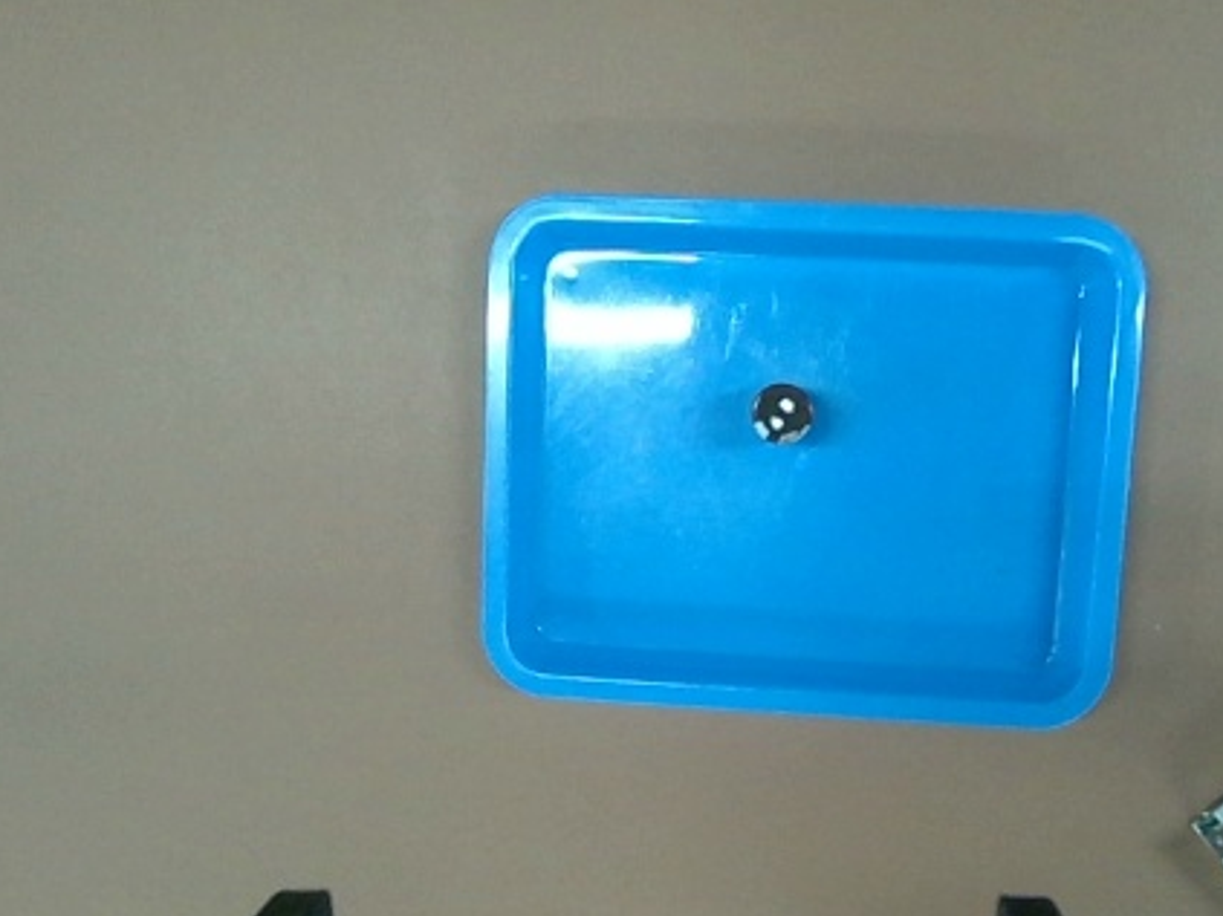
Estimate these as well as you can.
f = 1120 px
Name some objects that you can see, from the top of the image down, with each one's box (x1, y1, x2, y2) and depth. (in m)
- blue plastic tray: [483, 196, 1145, 728], 0.609 m
- small black ball: [752, 384, 815, 445], 0.558 m

